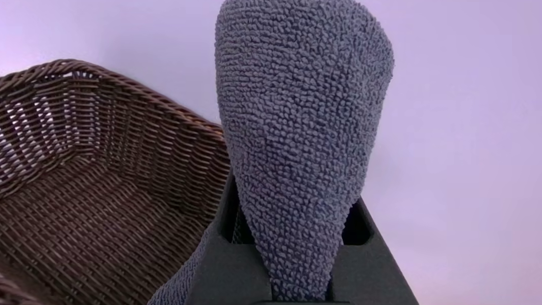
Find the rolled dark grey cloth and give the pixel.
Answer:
[301, 96]

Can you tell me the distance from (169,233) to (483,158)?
0.27 metres

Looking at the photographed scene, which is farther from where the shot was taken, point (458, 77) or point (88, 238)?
point (88, 238)

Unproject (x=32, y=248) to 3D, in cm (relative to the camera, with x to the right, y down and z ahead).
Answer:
(-19.7, 8.0, 26.1)

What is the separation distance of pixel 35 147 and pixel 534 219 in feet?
1.38

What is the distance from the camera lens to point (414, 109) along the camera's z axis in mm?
237

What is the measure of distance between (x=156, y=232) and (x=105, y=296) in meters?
0.07

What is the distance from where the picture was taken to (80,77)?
324 millimetres

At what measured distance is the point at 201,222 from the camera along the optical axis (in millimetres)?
342

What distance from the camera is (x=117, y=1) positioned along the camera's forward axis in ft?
1.00

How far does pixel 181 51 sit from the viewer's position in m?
0.30

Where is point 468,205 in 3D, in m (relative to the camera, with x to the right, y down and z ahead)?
(0.144, 0.039, 0.249)

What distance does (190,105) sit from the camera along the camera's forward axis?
0.32 metres

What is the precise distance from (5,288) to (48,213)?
0.15 m

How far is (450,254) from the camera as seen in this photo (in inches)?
10.67

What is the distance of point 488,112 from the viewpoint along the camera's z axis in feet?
0.72

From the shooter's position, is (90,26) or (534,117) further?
(90,26)
